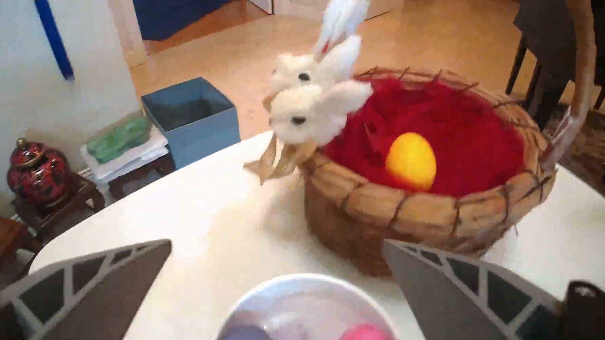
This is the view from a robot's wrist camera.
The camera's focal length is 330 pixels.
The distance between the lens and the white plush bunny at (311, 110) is 24.3 cm.
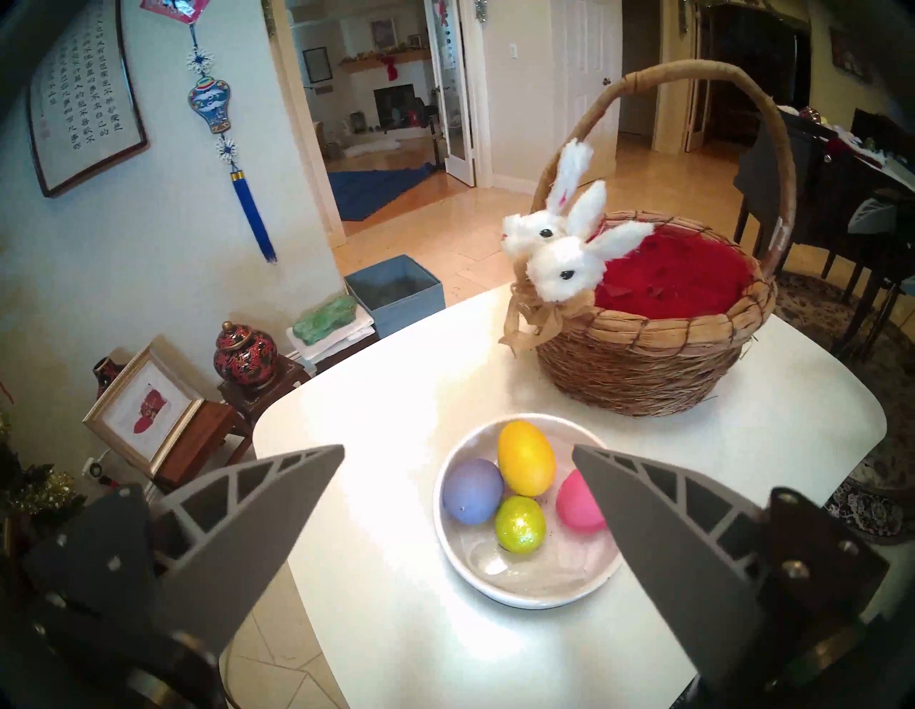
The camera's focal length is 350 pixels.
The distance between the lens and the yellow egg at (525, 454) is 23.9 cm.
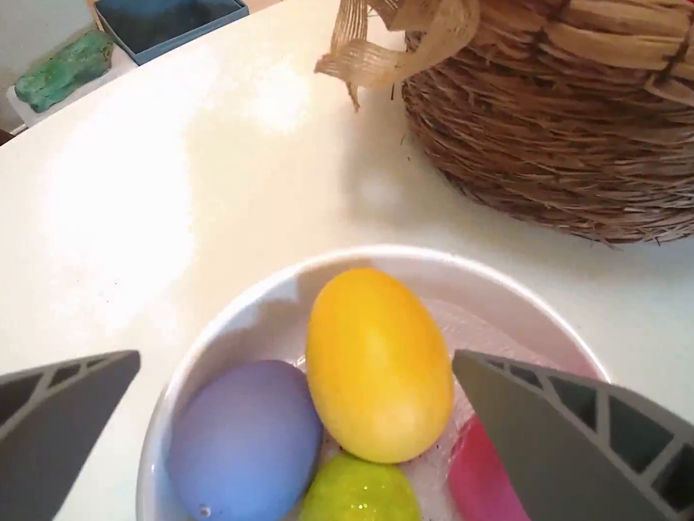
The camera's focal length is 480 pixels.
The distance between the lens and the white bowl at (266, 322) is 16.1 cm.
